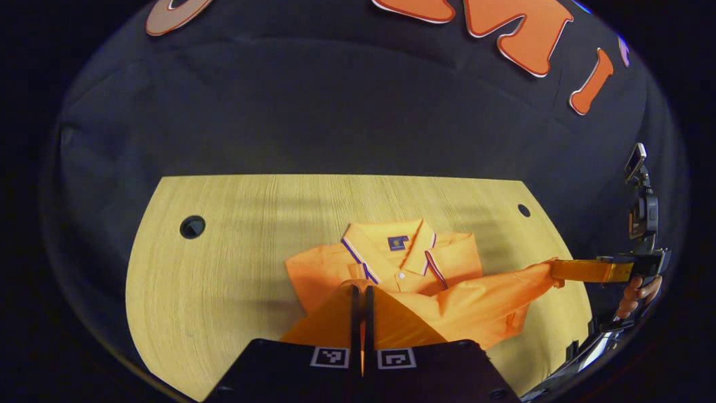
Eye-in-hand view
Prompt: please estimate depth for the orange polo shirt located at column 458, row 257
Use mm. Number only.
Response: 382

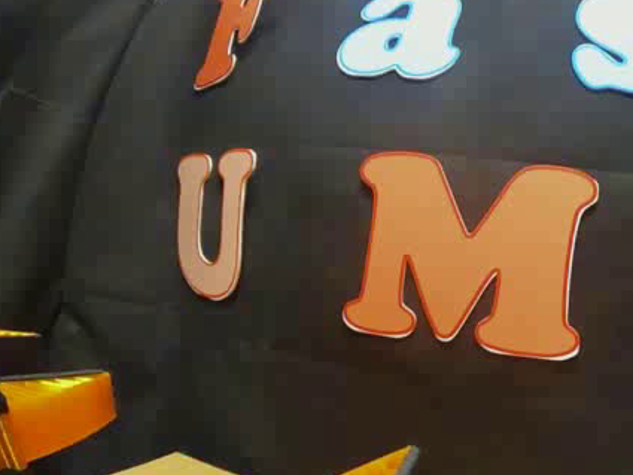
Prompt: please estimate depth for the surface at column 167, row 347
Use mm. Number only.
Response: 866

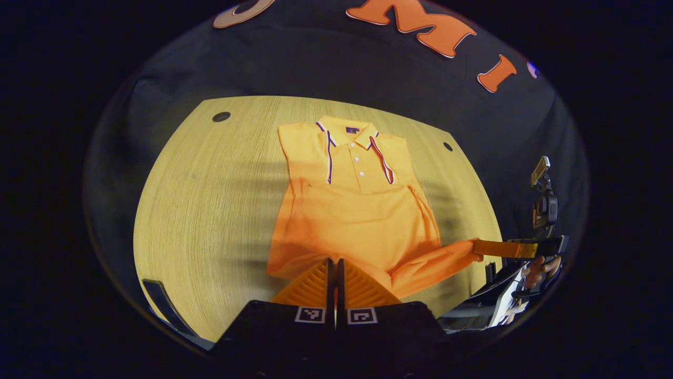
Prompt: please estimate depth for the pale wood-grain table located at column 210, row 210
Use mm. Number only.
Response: 245

